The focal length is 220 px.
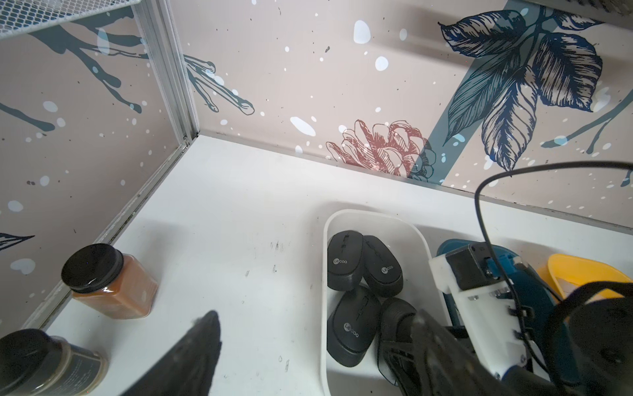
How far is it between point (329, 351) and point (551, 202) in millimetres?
668

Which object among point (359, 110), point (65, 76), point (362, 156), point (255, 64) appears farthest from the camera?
point (362, 156)

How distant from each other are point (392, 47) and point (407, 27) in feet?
0.108

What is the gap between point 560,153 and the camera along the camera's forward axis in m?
0.478

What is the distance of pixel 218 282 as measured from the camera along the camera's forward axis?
0.322 metres

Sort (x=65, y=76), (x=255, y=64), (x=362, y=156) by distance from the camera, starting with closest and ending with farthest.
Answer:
(x=65, y=76), (x=255, y=64), (x=362, y=156)

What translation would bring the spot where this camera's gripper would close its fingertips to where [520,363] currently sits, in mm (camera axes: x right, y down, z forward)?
(165, 78, 83)

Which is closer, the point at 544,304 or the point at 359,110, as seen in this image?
the point at 544,304

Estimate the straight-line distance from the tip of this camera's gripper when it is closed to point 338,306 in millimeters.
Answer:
230

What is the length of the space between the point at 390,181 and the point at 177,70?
498 mm

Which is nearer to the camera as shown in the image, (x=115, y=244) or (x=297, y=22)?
(x=115, y=244)

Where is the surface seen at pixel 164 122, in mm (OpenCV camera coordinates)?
(-325, -144, 481)

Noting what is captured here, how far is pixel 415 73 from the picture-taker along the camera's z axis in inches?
16.27

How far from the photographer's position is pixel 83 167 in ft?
1.087

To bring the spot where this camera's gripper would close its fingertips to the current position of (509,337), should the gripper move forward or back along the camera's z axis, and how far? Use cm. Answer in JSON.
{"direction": "forward", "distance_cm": 8.8}

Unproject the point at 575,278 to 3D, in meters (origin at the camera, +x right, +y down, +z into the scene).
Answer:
(0.455, 0.139, 0.386)

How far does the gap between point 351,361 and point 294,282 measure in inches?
4.80

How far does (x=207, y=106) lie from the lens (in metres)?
0.507

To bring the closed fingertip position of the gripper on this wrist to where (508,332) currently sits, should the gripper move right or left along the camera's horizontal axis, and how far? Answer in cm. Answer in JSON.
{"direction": "right", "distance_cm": 16.2}

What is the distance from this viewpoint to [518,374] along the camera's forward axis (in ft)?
0.556

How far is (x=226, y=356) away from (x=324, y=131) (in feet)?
1.388

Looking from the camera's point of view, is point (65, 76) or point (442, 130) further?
point (442, 130)

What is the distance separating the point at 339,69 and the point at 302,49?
7.5cm

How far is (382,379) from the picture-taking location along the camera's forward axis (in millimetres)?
280

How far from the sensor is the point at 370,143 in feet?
1.708

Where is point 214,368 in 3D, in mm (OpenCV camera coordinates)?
(-41, 66, 90)

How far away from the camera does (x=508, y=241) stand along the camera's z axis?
462mm
